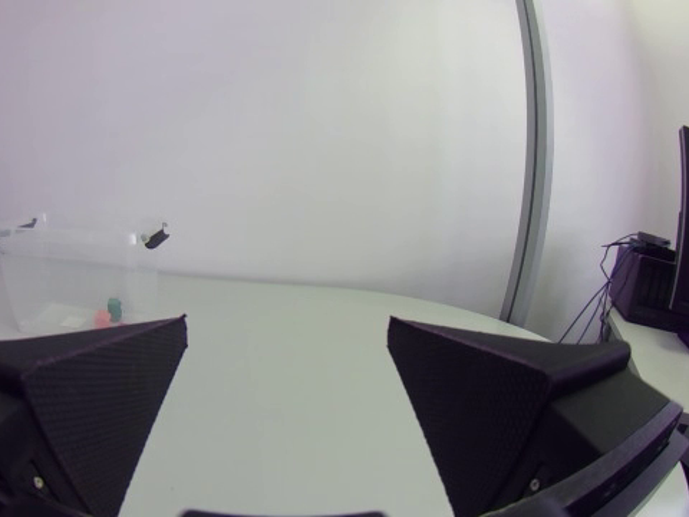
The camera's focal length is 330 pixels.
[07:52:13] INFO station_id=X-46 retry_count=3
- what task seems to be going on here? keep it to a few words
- unclear, gripper is open and empty
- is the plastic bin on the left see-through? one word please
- yes
- What's the length of the vector from the spot at (181, 342) to the container at (76, 266)?
- About 0.375 m.
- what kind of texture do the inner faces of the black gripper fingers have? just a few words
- fine ridged or mesh-like texture
- I want to know how far the container at (76, 266) is from the camera.
- About 0.320 m.
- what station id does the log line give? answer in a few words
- X-46
